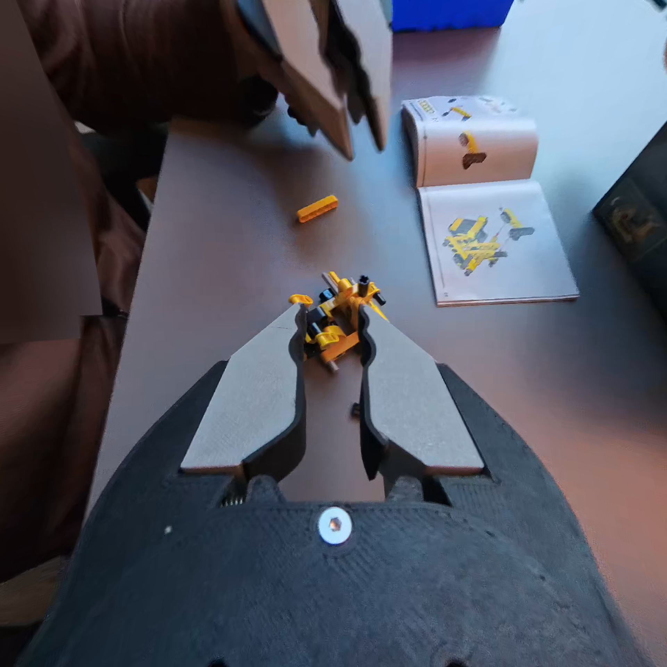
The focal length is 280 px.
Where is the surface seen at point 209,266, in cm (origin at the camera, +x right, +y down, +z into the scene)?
(-10.6, -5.7, 23.8)

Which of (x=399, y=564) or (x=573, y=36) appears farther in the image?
(x=573, y=36)

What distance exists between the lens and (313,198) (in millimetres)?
259

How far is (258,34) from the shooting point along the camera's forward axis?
159 mm

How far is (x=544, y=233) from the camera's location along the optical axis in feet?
0.73

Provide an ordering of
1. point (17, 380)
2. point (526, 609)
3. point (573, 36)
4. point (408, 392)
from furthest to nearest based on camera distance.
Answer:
1. point (573, 36)
2. point (17, 380)
3. point (408, 392)
4. point (526, 609)

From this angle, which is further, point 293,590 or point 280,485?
point 280,485

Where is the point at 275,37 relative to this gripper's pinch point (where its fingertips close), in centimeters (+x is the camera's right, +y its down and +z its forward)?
(-3.2, -15.4, 0.6)

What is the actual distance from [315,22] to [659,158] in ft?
0.74

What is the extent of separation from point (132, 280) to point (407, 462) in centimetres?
32.0

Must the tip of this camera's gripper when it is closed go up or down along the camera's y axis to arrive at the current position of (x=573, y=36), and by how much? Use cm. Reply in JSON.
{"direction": "up", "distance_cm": 32.9}

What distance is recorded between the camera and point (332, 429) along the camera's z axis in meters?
0.18

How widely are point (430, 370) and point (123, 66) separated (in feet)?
1.33

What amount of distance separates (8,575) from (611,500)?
426mm

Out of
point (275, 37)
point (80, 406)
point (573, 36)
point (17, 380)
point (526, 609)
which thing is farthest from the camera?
point (573, 36)

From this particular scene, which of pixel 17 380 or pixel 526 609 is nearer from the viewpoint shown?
pixel 526 609

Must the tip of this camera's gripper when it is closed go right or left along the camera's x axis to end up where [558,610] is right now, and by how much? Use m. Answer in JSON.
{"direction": "right", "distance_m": 0.033}

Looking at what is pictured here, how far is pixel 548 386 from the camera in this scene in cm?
18.4

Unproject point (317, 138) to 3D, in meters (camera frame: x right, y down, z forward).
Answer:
(-0.017, -0.202, 0.289)

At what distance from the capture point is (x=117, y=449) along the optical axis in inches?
7.39

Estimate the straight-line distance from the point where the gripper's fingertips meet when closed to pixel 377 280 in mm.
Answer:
83

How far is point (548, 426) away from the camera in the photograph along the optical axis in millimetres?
175

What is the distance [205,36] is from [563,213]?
346 millimetres

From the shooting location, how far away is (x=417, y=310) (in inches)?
8.29

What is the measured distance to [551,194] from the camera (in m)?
0.24

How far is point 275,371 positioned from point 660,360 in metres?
0.25

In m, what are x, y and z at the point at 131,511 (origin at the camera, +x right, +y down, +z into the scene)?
(-0.040, 0.035, 0.055)
